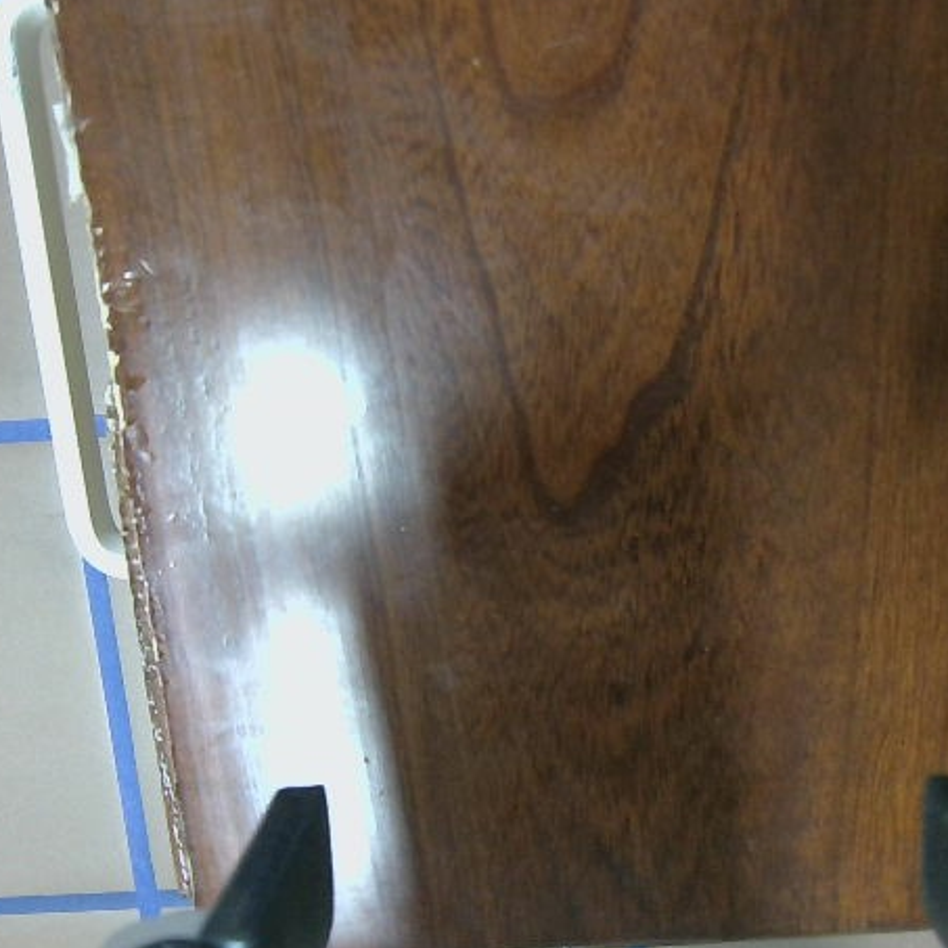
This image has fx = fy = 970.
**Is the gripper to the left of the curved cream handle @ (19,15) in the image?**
No.

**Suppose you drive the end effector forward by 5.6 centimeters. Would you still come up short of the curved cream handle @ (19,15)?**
Yes.

